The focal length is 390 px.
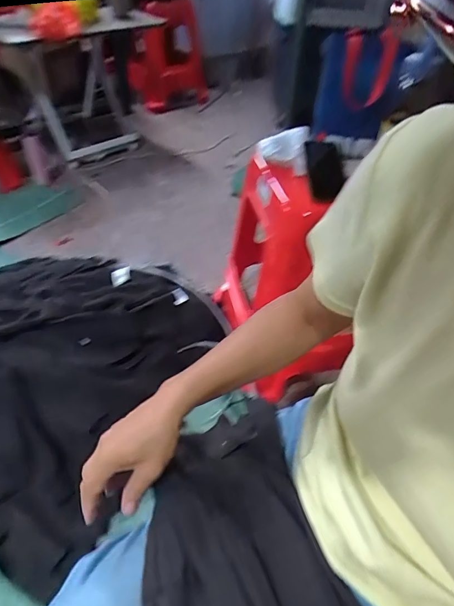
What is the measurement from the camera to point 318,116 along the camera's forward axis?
78.8 cm

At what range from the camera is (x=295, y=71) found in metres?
1.493

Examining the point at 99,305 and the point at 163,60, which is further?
the point at 163,60

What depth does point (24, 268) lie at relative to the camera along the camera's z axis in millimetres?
1051

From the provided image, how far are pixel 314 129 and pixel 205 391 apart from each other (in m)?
0.604

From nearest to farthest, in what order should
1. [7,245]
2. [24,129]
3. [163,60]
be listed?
[7,245] → [24,129] → [163,60]

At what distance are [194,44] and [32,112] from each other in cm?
109.5

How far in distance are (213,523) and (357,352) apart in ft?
0.744

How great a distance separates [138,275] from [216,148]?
1122 millimetres

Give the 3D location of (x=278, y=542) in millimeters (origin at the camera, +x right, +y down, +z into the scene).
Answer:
(50, 233, 382)

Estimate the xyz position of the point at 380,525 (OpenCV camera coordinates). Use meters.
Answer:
(0.126, 0.182, 0.321)

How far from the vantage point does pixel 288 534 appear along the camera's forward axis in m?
0.386

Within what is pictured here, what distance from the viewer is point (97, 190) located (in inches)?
59.14

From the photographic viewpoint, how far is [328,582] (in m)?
0.365

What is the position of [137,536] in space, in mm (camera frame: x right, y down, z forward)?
(-98, 253, 424)

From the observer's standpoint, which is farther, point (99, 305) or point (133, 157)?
point (133, 157)

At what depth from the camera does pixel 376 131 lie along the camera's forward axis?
2.420ft

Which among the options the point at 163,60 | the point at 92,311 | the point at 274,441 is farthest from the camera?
the point at 163,60

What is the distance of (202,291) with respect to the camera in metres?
1.184

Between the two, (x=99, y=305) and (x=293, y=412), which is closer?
(x=293, y=412)

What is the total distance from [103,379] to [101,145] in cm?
134.6

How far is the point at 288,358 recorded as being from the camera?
46.0 cm

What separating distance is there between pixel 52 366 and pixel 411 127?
2.352ft
